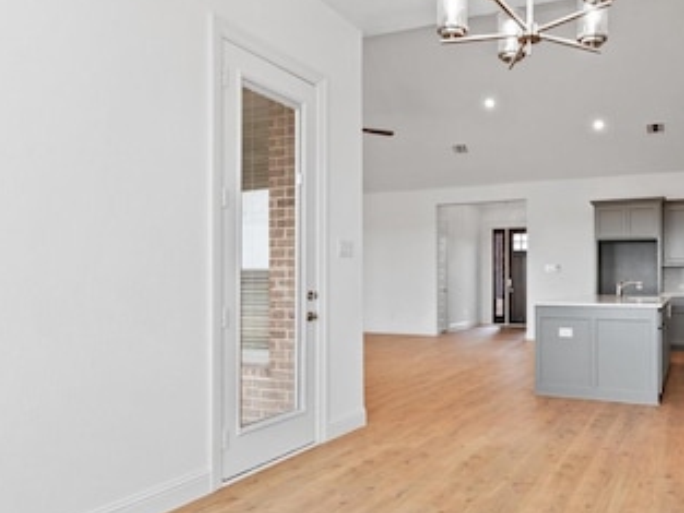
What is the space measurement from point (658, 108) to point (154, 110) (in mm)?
7211

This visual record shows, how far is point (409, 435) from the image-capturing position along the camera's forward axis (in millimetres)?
4179

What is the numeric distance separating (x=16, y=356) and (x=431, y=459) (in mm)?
2229

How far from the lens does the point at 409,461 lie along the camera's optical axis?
141 inches

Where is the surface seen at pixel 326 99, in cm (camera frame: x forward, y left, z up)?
(415, 6, 101)

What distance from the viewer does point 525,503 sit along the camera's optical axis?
2827mm

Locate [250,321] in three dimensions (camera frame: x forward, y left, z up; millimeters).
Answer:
(3553, 481, -374)

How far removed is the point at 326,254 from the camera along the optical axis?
13.4ft

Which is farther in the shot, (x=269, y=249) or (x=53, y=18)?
(x=269, y=249)

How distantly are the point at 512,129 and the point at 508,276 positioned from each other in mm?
5086

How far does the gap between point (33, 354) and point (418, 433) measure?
101 inches

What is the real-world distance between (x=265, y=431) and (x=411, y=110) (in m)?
6.74

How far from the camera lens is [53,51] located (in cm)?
261

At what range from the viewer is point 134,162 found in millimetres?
2897

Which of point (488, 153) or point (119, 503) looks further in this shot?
point (488, 153)

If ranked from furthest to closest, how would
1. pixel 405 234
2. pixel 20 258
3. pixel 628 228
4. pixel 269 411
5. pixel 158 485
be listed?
pixel 405 234 > pixel 628 228 > pixel 269 411 > pixel 158 485 > pixel 20 258

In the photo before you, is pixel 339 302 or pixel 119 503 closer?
pixel 119 503

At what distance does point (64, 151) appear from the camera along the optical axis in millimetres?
2624

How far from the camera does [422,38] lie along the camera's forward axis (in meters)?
7.86

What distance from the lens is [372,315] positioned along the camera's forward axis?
11.9 m

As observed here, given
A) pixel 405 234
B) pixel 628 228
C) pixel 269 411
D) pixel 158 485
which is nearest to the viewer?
pixel 158 485

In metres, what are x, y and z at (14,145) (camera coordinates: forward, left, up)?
(2.46, 1.14, 0.39)

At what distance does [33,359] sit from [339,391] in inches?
83.6
